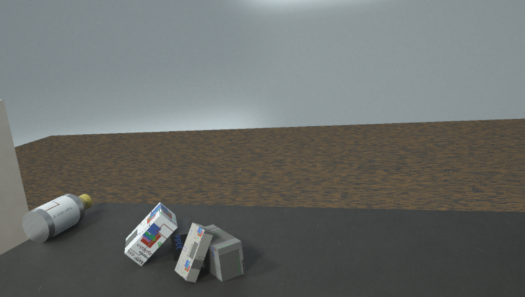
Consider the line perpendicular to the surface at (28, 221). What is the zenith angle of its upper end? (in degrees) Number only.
90
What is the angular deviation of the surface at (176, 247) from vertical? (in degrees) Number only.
0
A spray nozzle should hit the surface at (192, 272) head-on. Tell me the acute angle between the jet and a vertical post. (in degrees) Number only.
89
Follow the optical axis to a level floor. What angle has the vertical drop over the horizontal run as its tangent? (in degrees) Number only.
13
